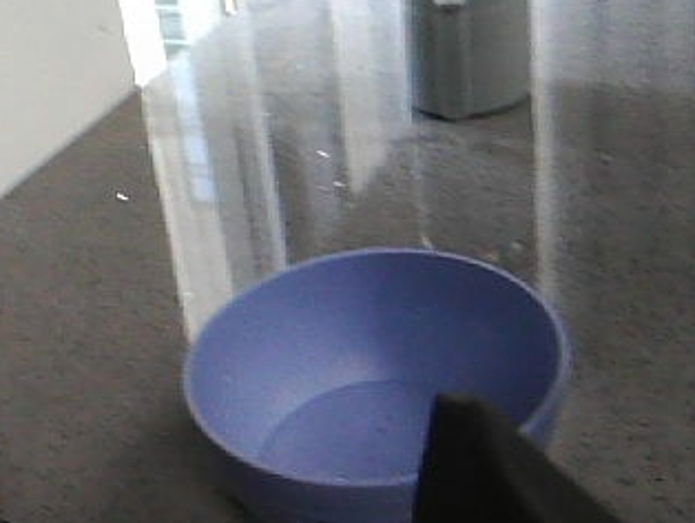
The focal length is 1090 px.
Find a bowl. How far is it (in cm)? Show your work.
Position in the image: (315, 377)
Endpoints: (233, 495), (508, 273)
Size in pixels = sqrt((508 - 233)^2 + (495 - 273)^2) = 353 px
Real size ≈ 14.4 cm
Depth = focal length * real size / size in pixels = 1090 * 14.4 / 353 = 44.5 cm
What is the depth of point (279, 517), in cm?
40.3
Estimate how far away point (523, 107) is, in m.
0.729
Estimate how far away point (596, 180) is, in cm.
63.2
